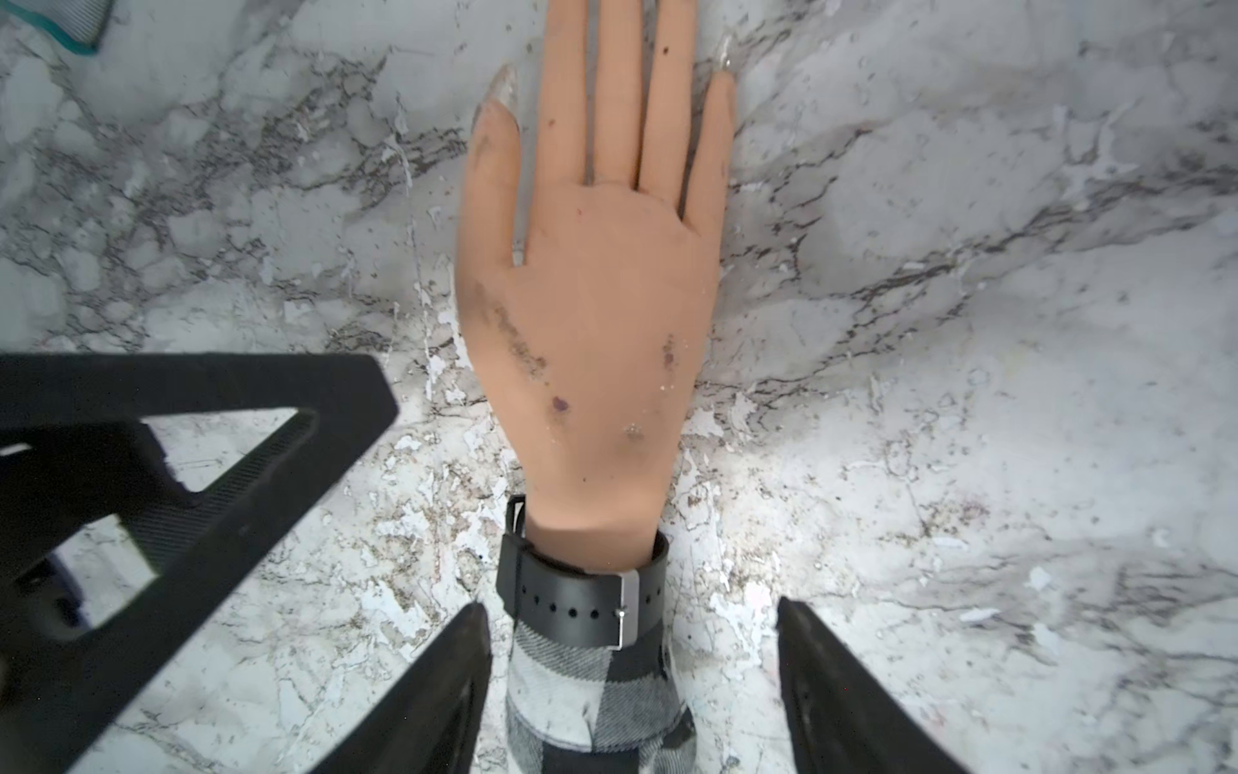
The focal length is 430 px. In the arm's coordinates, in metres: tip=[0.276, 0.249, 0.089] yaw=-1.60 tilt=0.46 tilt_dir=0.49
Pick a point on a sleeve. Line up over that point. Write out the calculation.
Sleeve: at (599, 716)
Where the gripper would land: (674, 504)
Offset right in the image ≈ -0.016 m
Offset up in the image ≈ -0.047 m
Image right, in the arm's axes = (cos(yaw), sin(yaw)) = (cos(-1.60), sin(-1.60)) = (-0.029, -1.000)
Image up, in the arm's axes = (-sin(yaw), cos(yaw)) = (1.000, -0.029)
Move = offset right · image right + offset up · image up = -0.016 · (-0.029, -1.000) + (-0.047) · (1.000, -0.029) = (-0.047, 0.017) m
New position = tip + move = (0.276, 0.249) + (-0.047, 0.017) = (0.229, 0.266) m
Length of the move = √((-0.047)² + 0.017²) = 0.050 m
Lined up before the move (within 0.02 m)? 0.050 ≥ 0.02, so no
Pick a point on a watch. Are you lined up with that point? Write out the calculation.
Watch: at (582, 608)
Where the gripper would land: (674, 504)
Offset right in the image ≈ -0.021 m
Offset up in the image ≈ -0.016 m
Image right, in the arm's axes = (cos(yaw), sin(yaw)) = (cos(-1.60), sin(-1.60)) = (-0.029, -1.000)
Image up, in the arm's axes = (-sin(yaw), cos(yaw)) = (1.000, -0.029)
Move = offset right · image right + offset up · image up = -0.021 · (-0.029, -1.000) + (-0.016) · (1.000, -0.029) = (-0.015, 0.021) m
New position = tip + move = (0.276, 0.249) + (-0.015, 0.021) = (0.261, 0.270) m
Length of the move = √((-0.015)² + 0.021²) = 0.026 m
Lined up (within 0.02 m)? 0.026 ≥ 0.02, so no
